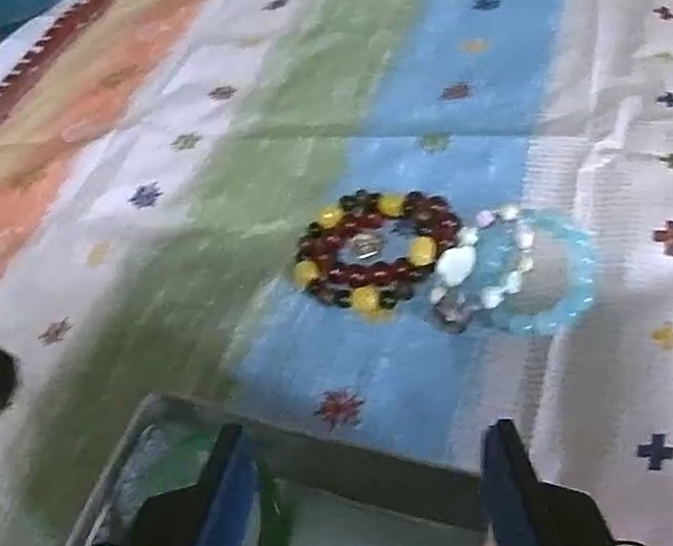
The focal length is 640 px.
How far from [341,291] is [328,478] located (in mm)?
113

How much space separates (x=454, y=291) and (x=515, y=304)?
0.103 ft

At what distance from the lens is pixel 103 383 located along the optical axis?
324 millimetres

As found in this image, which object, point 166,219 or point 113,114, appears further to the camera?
point 113,114

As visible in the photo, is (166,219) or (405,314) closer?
(405,314)

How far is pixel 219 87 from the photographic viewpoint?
1.592 feet

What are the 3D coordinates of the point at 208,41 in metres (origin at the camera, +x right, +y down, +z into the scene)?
(-0.115, -0.205, 0.535)

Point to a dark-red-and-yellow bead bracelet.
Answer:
[375, 256]

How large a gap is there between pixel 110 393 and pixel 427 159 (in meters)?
0.224

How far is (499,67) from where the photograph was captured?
0.410 meters

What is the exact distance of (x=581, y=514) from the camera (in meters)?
0.084

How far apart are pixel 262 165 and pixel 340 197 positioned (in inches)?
2.94

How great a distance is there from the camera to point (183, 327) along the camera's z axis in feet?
1.106

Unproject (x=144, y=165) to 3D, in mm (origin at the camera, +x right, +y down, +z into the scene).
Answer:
(-140, -78, 445)

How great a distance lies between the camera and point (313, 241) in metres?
0.357

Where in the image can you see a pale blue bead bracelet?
(526, 277)

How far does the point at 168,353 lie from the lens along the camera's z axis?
328 mm

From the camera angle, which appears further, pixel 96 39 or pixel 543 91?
pixel 96 39

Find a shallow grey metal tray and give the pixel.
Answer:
[215, 417]

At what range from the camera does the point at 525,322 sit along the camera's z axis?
286mm
